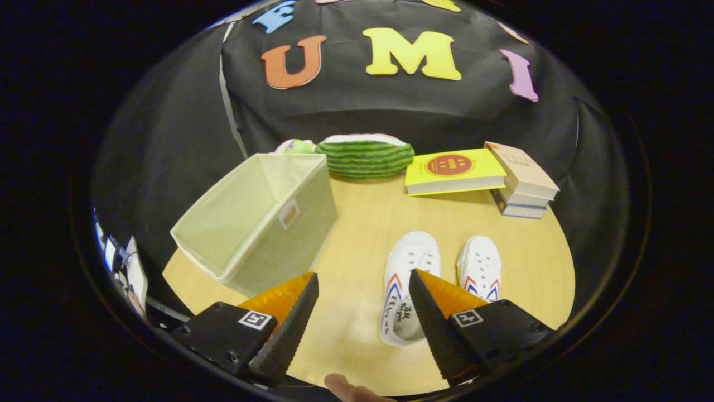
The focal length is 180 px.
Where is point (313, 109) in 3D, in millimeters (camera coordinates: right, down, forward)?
(-209, -455, 652)

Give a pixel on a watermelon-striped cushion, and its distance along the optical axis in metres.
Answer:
[365, 156], 0.462 metres

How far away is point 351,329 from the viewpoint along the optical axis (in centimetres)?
20.9

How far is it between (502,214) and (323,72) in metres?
0.850

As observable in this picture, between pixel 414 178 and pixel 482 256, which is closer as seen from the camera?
pixel 482 256

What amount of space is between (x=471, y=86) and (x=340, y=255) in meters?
0.785

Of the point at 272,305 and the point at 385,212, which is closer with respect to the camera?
the point at 272,305

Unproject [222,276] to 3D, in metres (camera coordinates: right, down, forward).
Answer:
(-0.155, 0.094, 0.136)

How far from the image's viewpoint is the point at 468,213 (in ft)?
1.310

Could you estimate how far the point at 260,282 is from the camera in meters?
0.190

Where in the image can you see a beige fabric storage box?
(262, 220)

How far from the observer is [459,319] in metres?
0.059

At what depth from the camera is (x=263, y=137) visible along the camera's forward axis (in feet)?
2.564

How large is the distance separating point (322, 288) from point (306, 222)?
5.34 inches

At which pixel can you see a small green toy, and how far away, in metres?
[295,147], 0.531 metres

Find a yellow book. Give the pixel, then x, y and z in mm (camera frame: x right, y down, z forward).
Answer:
(453, 170), at (244, -99, 428)

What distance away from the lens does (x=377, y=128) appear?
664 millimetres

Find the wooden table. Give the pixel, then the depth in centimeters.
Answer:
[362, 234], 36.9 centimeters

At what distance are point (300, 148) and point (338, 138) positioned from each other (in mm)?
146

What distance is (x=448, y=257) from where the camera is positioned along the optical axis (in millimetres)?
305

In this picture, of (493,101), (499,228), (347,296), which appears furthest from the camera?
(493,101)

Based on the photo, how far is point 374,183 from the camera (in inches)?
20.62
